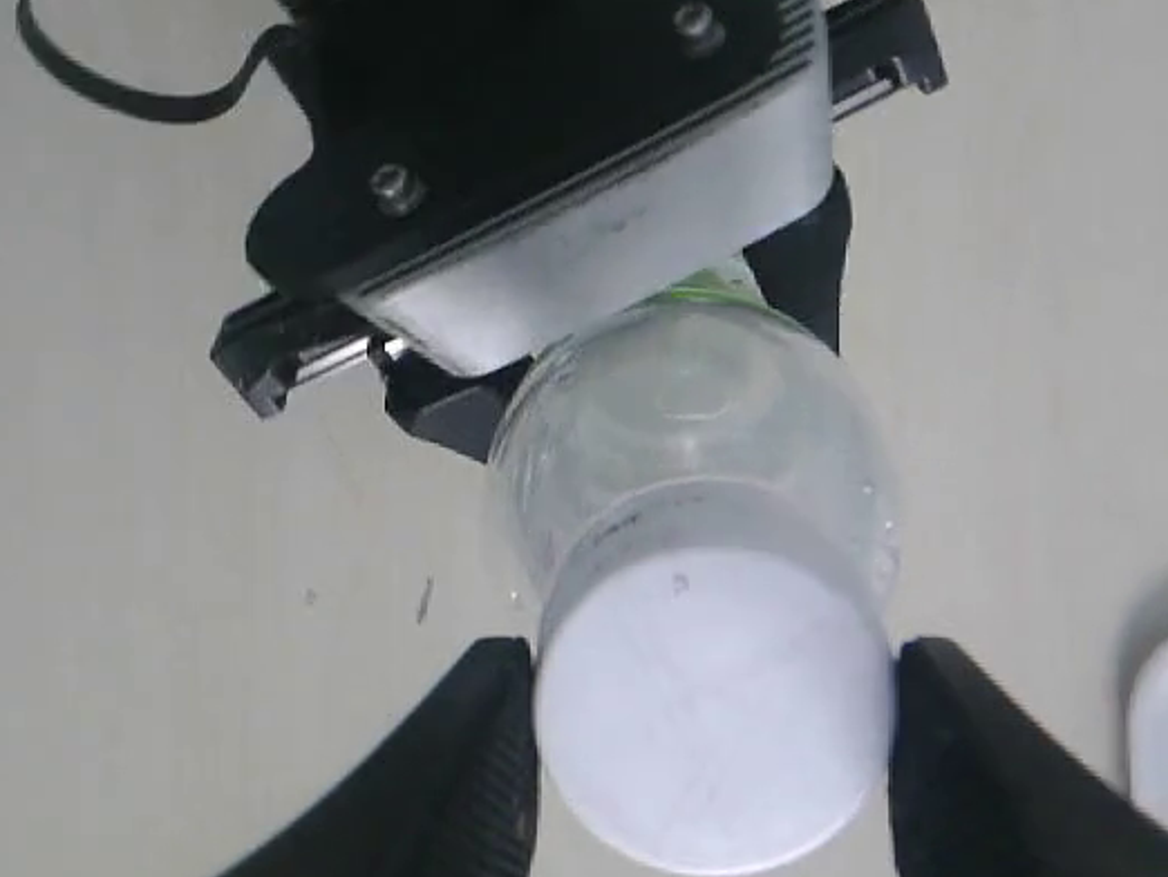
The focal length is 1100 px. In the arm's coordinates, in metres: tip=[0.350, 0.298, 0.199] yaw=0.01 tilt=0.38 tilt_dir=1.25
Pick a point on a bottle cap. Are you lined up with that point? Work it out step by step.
Bottle cap: pixel (703, 752)
Going straight down, the gripper lands at: (603, 529)
Gap right in the picture ≈ -0.006 m, ignoring height (the point only appears right of the landing spot because of the viewpoint)
Gap up in the picture ≈ 0.005 m, ignoring height (the point only appears below the landing spot because of the viewpoint)
Picture right, in the arm's axes = (cos(yaw), sin(yaw)) = (cos(0.01), sin(0.01)) = (1.000, 0.010)
Picture up, in the arm's axes = (-sin(yaw), cos(yaw)) = (-0.010, 1.000)
Move = gap right × picture right + gap up × picture up = -0.006 × (1.000, 0.010) + 0.005 × (-0.010, 1.000) = (-0.006, 0.005) m
Target = tip + move = (0.350, 0.298) + (-0.006, 0.005) = (0.344, 0.303) m
Length of the move = √((-0.006)² + 0.005²) = 0.008 m
Lined up (within 0.02 m)? 0.008 < 0.02, so yes
